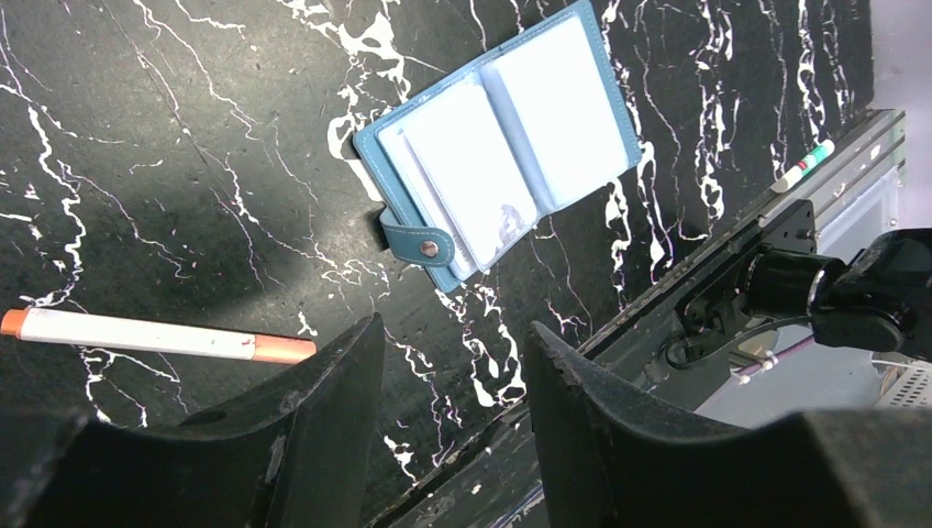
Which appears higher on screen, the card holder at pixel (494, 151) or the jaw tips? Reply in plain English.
The card holder at pixel (494, 151) is higher in the picture.
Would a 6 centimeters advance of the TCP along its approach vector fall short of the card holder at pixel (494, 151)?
yep
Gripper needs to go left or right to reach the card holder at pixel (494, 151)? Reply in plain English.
Right.
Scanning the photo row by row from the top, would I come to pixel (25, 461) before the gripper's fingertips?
Nope.
